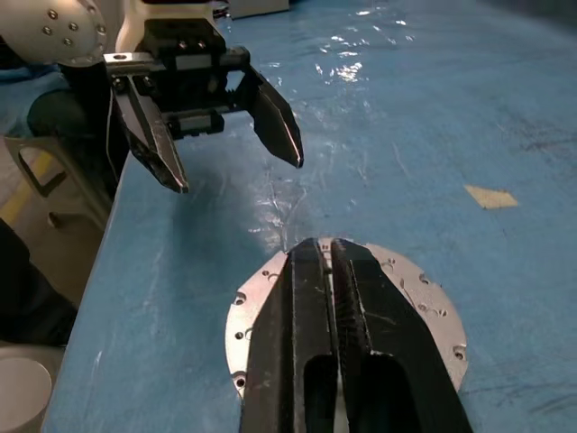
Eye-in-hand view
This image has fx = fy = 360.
What's the depth to the spot at pixel (x=233, y=95)? -> 21.6 centimetres.
Next, the distance between the spot at pixel (x=216, y=295) and the spot at pixel (x=526, y=244). -> 19.2 centimetres.
Can you tell me which is farther away, the spot at pixel (x=314, y=192) or the spot at pixel (x=216, y=295)? -> The spot at pixel (x=314, y=192).
how about the spot at pixel (x=352, y=169), is it farther than 60 centimetres from the camera
(yes/no) -> No.
Given the spot at pixel (x=435, y=71) and the spot at pixel (x=375, y=267), return the one closer to the camera. -> The spot at pixel (x=375, y=267).
